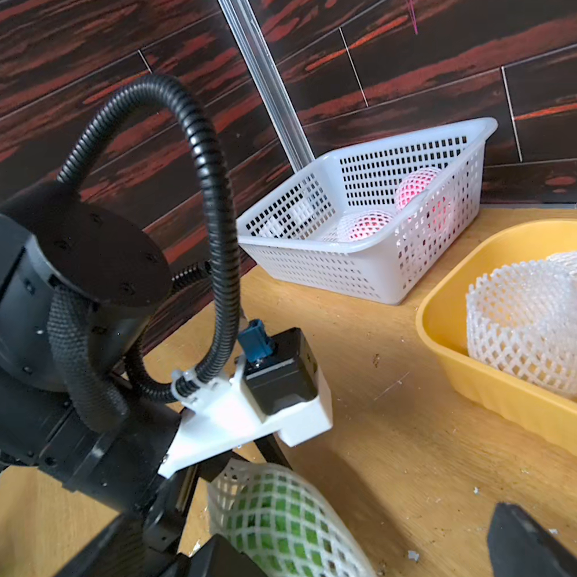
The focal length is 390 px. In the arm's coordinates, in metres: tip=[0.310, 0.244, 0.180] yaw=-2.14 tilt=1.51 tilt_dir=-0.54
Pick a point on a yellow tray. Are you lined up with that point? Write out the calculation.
Yellow tray: pixel (558, 426)
Where the gripper would land if lowered straight down: below the picture
Offset right in the picture ≈ 0.099 m
Offset up in the picture ≈ 0.109 m
Picture right, in the arm's axes = (cos(yaw), sin(yaw)) = (cos(-2.14), sin(-2.14)) = (-0.539, -0.842)
Picture up, in the arm's axes = (-sin(yaw), cos(yaw)) = (0.842, -0.539)
Move = offset right · picture right + offset up · picture up = 0.099 · (-0.539, -0.842) + 0.109 · (0.842, -0.539) = (0.038, -0.142) m
Goal = tip + move = (0.310, 0.244) + (0.038, -0.142) = (0.348, 0.102) m
Distance to move = √(0.038² + (-0.142)²) = 0.147 m
Lined up (within 0.02 m)? 0.147 ≥ 0.02, so no
